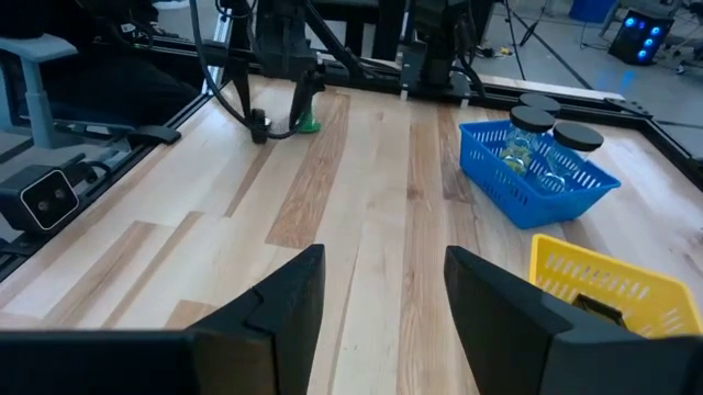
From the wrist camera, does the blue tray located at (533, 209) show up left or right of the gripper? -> I'd say right.
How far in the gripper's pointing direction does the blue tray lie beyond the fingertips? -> 9.5in forward.
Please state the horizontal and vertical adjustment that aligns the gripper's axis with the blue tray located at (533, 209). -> The gripper should go 6.9in right and 3.1in down.
